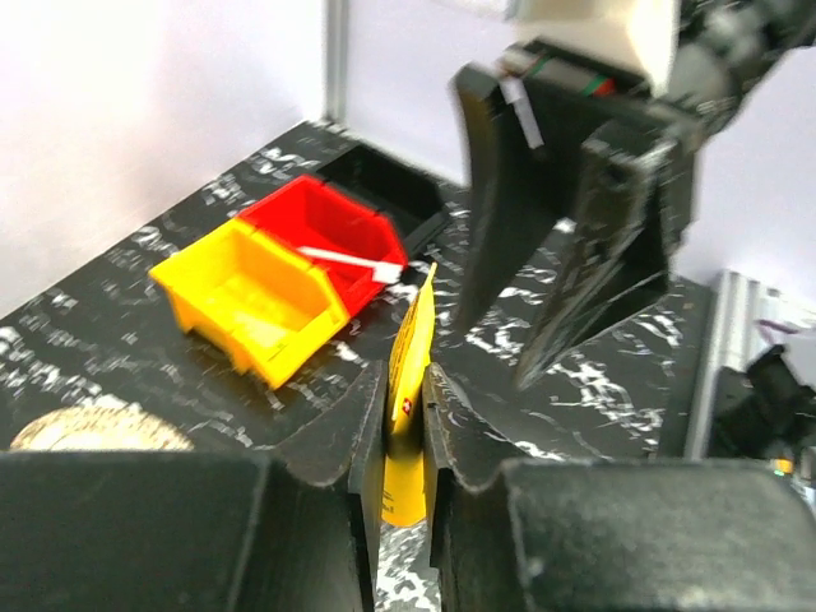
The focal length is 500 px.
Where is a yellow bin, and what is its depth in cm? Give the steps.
Pixel: (256, 298)
Edge pixels: (196, 241), (307, 357)
Span in the image = √((307 - 196)² + (357 - 241)²) = 161 px
Actual span ≈ 18.5 cm
Depth = focal length · actual span / span in the image = 500 · 18.5 / 161 = 57.5 cm
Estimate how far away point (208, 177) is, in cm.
74.7
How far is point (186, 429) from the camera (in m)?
0.502
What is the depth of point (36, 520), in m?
0.031
